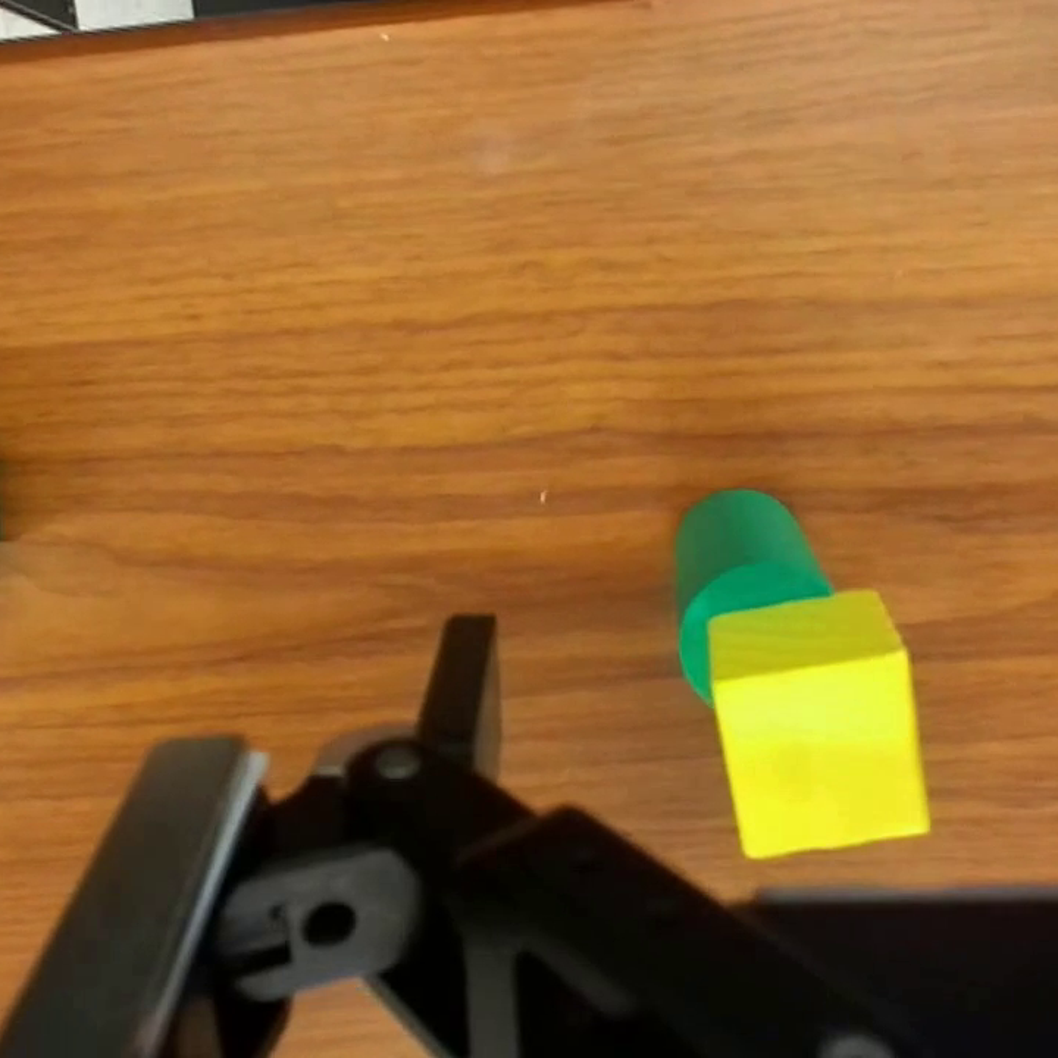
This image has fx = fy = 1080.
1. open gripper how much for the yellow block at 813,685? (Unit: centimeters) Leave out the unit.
3.0
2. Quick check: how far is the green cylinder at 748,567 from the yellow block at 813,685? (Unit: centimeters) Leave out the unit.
3.5
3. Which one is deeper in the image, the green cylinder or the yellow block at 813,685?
green cylinder
